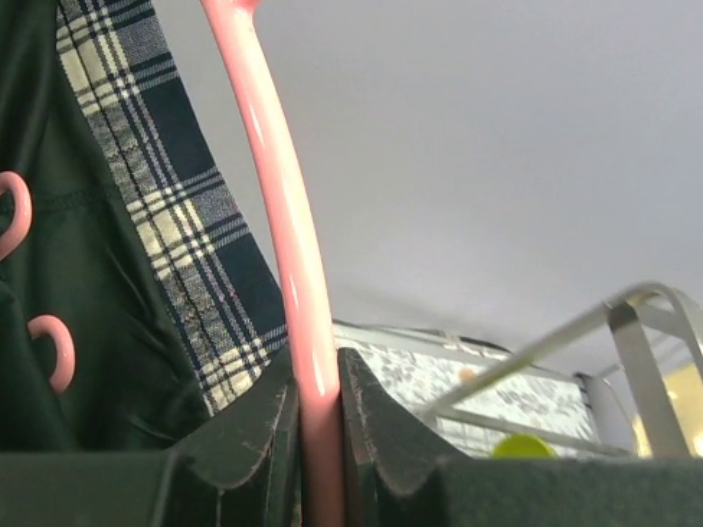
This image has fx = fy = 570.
the point at x=414, y=375 observed depth: 84 cm
distance camera to the point at x=334, y=136: 58 cm
real distance the point at x=473, y=144 to the point at x=699, y=65: 21 cm
the point at x=473, y=144 camera depth: 60 cm
deeper object, the point at x=298, y=193 vs the point at x=599, y=36: the point at x=599, y=36
the point at x=471, y=269 range from camera: 77 cm
depth at the point at x=699, y=65: 53 cm
true distance the point at x=414, y=375 to the point at x=334, y=136: 41 cm
